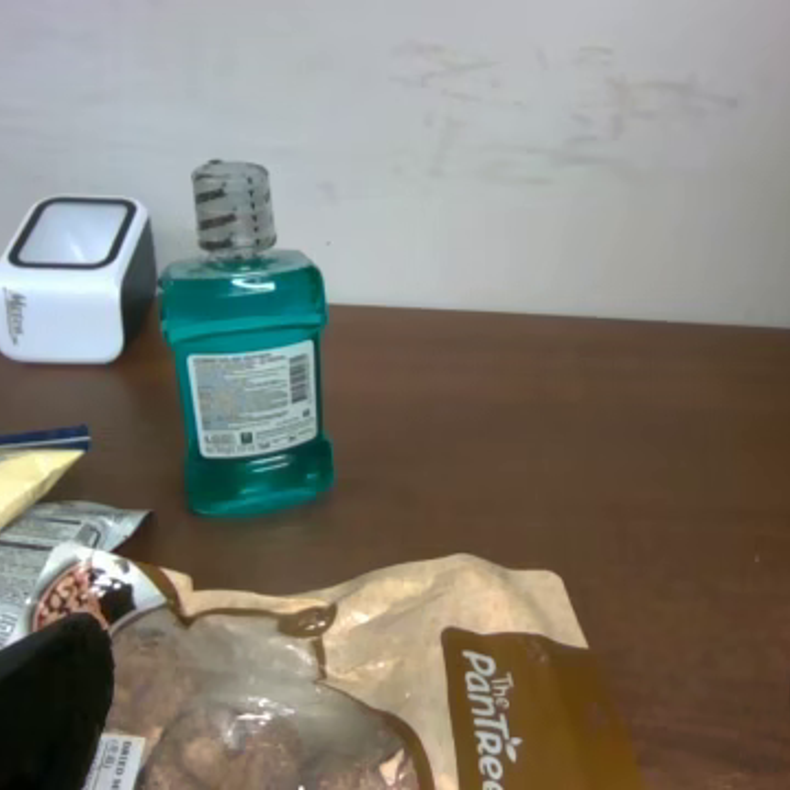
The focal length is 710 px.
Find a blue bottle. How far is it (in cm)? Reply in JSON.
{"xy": [244, 310], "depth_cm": 31.8}
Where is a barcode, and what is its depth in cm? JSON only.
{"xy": [303, 358], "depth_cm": 34.5}
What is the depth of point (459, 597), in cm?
28.4
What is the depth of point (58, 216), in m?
0.53
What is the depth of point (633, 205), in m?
0.60
